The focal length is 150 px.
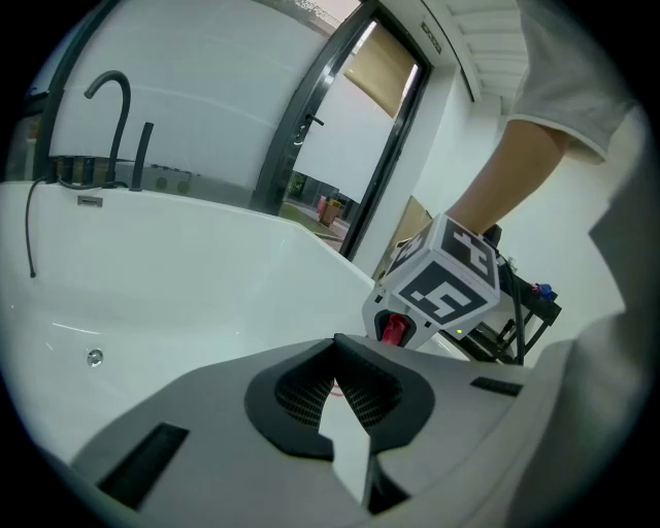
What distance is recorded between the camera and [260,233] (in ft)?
1.51

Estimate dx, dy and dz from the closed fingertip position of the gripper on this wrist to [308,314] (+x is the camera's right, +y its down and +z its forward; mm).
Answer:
(-65, 74, 268)

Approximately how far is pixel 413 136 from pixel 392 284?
153.7 centimetres

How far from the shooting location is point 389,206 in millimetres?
1184

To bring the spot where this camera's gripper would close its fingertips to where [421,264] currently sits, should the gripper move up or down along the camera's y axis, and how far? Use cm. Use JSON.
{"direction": "up", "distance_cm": 5.3}

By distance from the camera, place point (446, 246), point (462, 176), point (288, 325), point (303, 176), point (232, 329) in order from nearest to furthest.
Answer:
point (446, 246) < point (288, 325) < point (232, 329) < point (303, 176) < point (462, 176)

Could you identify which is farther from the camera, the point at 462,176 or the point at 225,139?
the point at 462,176

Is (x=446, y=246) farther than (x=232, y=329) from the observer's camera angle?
No

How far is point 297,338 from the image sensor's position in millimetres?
373

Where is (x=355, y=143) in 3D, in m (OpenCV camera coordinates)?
(0.173, -0.869, 0.958)

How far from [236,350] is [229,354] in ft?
0.09

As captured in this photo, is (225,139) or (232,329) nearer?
(232,329)

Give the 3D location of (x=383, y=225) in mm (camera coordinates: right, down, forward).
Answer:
(425, -313, 1222)

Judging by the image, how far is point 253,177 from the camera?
0.78 metres

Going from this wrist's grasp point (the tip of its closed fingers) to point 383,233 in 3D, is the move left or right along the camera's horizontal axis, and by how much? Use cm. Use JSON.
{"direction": "right", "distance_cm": 41.3}

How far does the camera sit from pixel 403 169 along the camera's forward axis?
1086 millimetres

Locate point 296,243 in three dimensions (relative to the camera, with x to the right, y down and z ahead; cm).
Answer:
(-11.3, -6.3, 49.4)

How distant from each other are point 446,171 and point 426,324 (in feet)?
5.43

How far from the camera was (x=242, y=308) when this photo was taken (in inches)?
19.36

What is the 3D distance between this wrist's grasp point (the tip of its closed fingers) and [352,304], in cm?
20.3

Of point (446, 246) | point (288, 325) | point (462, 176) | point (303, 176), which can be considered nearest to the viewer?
point (446, 246)

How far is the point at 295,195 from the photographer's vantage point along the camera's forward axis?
1.00m

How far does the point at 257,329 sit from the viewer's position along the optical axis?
0.46 meters

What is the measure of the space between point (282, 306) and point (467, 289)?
0.44m

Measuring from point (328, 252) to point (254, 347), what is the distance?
0.39 meters

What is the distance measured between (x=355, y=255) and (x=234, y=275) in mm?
1115

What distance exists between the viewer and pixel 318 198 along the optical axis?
109.7 centimetres
